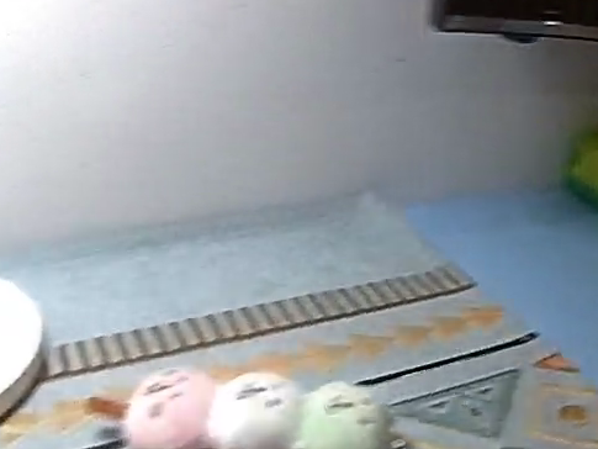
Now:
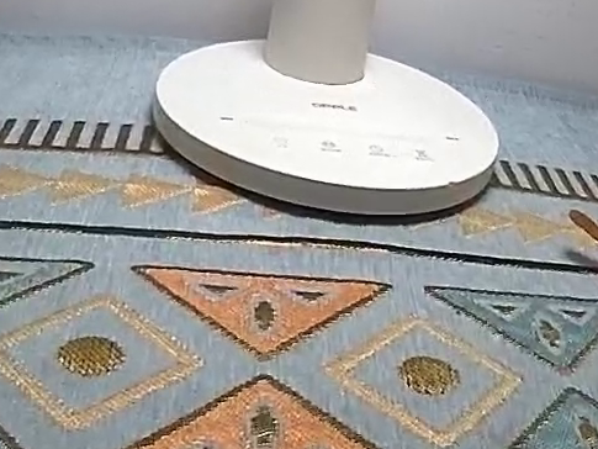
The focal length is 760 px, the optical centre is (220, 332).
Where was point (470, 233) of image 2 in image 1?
[8, 443]
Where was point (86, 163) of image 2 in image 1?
out of view
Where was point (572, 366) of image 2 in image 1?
out of view
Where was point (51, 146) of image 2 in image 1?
out of view
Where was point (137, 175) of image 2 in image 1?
out of view
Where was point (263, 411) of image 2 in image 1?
out of view
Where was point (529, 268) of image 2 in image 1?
out of view
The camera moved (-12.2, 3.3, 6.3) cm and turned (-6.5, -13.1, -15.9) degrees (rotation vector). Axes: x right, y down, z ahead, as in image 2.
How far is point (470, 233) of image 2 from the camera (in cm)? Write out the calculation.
In image 1: (8, 443)
Lens distortion: too large to triangulate
Depth ≈ 28.7 cm
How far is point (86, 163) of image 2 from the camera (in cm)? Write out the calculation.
In image 1: out of view, so can't triangulate
Depth ≈ 29.9 cm
